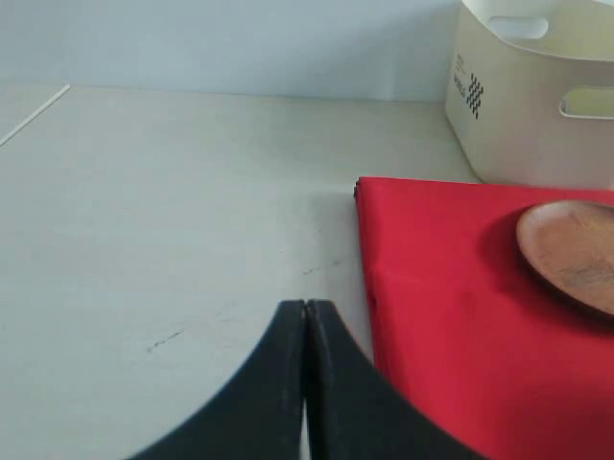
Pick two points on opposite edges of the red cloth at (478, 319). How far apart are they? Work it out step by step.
Real span ~ 15.5 cm
Edges: (371, 319), (589, 319)
Span in pixels = 589 - 371 = 218 px
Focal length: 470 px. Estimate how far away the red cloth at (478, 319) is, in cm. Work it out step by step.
Distance from the camera = focal length * real span / span in pixels = 470 * 15.5 / 218 = 33.4 cm
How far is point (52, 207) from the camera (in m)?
0.45
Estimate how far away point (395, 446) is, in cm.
6.1
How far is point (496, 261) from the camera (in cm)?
38.2
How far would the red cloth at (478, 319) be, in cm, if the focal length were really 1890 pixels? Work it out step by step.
Distance from the camera = focal length * real span / span in pixels = 1890 * 15.5 / 218 = 134.4 cm
